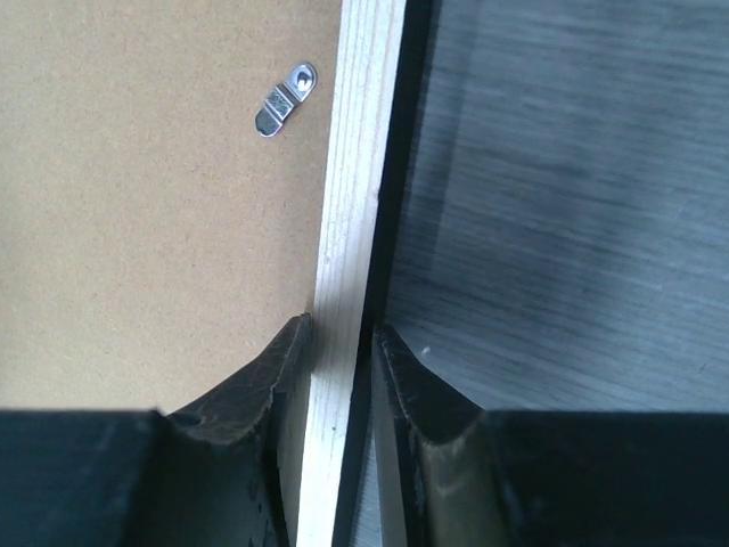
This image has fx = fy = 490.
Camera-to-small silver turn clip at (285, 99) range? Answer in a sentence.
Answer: From where the picture was taken, the small silver turn clip at (285, 99) is about 142 millimeters away.
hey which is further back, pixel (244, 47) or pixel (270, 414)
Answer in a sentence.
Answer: Between pixel (244, 47) and pixel (270, 414), the one lying at greater depth is pixel (244, 47).
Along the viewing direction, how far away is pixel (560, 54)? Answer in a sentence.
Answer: From where the picture was taken, pixel (560, 54) is about 115 millimeters away.
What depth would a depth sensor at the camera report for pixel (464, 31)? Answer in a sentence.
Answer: From where the picture was taken, pixel (464, 31) is about 122 millimeters away.
